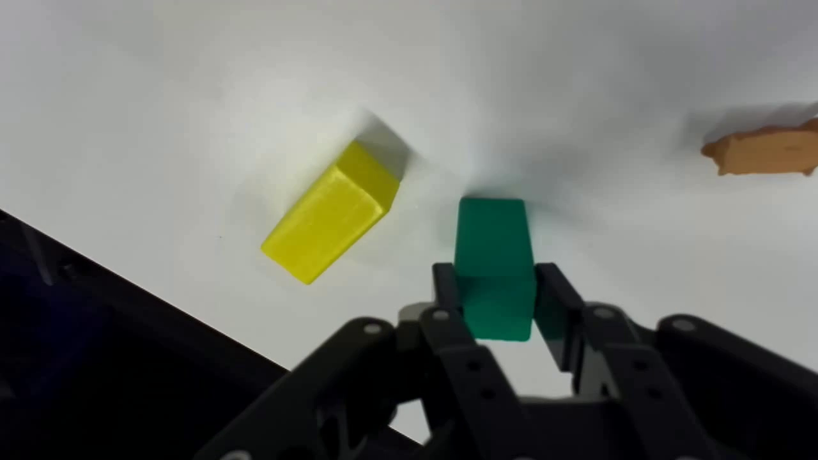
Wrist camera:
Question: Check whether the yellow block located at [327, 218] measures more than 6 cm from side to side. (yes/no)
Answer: No.

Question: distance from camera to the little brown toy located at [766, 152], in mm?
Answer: 173 mm.

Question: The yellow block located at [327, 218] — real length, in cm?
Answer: 6.4 cm.

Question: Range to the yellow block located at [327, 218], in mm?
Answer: 197 mm.

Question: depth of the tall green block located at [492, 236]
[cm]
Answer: 18.5 cm.

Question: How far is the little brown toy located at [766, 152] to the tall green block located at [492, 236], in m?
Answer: 0.104 m.

